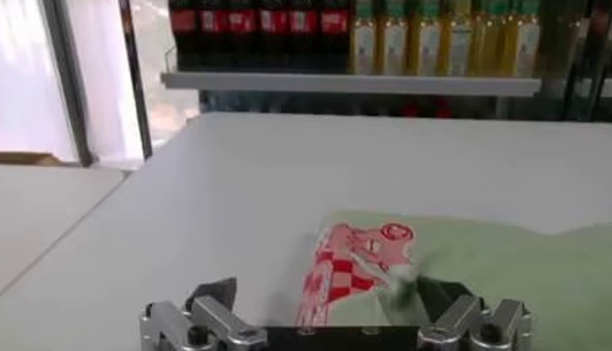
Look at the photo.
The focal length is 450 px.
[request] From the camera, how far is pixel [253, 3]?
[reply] About 100.8 centimeters
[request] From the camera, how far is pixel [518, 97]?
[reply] About 112.7 centimeters
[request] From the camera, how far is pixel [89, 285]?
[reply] About 26.6 centimeters
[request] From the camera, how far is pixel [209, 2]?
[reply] About 100.9 centimeters
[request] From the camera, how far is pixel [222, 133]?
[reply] About 49.7 centimeters
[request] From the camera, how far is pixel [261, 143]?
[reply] About 47.2 centimeters
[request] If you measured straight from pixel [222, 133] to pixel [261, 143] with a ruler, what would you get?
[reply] About 5.4 centimeters
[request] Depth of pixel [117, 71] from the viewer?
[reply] About 179.6 centimeters
